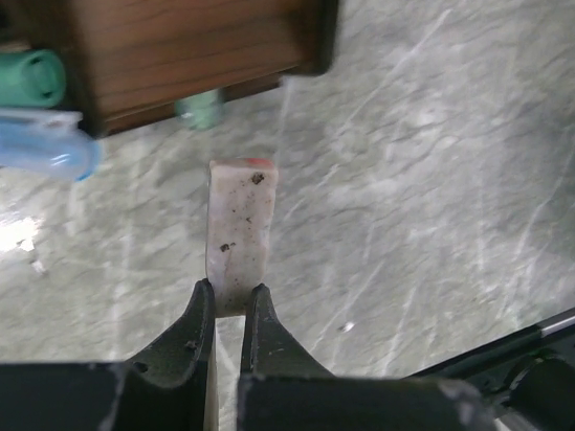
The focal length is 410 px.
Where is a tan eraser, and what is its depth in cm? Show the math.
Location: (242, 189)
Opposite edges: (208, 236), (268, 239)
Size in pixels = sqrt((268 - 208)**2 + (239 - 236)**2) = 60 px
Physical size ~ 1.9 cm
Distance = focal length * physical size / size in pixels = 410 * 1.9 / 60 = 13.0 cm
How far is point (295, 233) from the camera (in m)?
0.256
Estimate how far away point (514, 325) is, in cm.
35.7
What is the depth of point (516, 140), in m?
0.280
